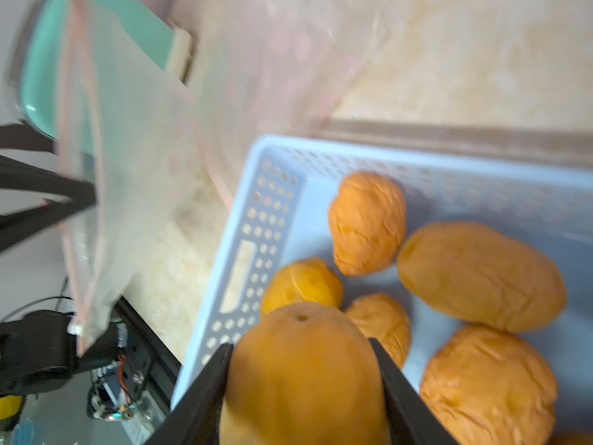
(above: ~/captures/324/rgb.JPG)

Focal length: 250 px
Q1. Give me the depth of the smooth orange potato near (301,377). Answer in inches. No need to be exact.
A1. 3 inches

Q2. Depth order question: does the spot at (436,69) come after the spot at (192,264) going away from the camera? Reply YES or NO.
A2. NO

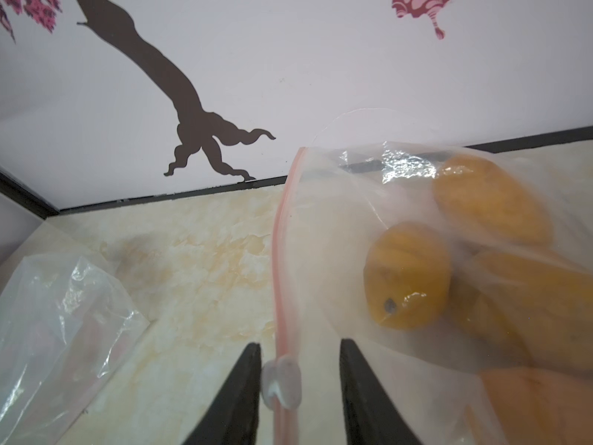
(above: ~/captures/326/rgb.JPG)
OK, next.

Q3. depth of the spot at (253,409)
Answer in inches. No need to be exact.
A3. 3 inches

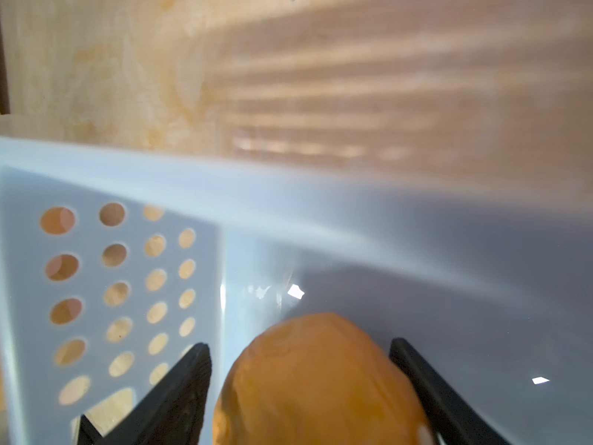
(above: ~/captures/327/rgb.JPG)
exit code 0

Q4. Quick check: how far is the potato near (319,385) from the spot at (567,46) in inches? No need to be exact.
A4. 4 inches

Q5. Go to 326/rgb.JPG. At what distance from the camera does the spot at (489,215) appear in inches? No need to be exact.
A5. 8 inches

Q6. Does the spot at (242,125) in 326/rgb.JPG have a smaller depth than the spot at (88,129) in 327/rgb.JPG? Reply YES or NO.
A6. NO

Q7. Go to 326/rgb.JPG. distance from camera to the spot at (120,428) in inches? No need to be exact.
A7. 9 inches

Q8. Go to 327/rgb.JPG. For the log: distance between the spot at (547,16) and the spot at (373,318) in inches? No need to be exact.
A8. 4 inches

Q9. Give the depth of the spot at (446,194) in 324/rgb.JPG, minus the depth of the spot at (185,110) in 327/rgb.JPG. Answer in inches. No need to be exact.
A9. 2 inches

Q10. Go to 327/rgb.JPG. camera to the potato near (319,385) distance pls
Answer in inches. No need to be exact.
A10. 3 inches

